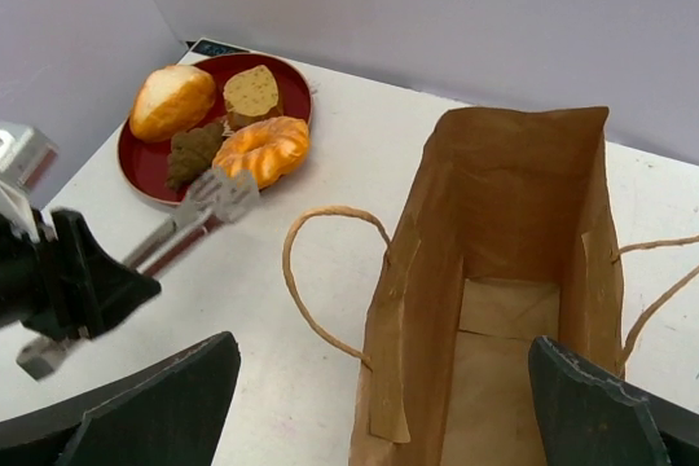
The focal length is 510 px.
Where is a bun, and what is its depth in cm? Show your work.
Position in the image: (176, 96)
Edge pixels: (129, 120), (214, 81)
Size in the image = √((214 − 129)² + (120 − 81)²) = 94 px
True size ≈ 14.0 cm
Distance from the camera = focal length × true size / size in the image = 510 × 14.0 / 94 = 76.0 cm
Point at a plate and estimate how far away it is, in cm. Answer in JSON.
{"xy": [141, 159], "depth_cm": 76.6}
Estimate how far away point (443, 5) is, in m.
0.626
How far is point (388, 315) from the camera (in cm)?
32.5
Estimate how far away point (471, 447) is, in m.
0.514
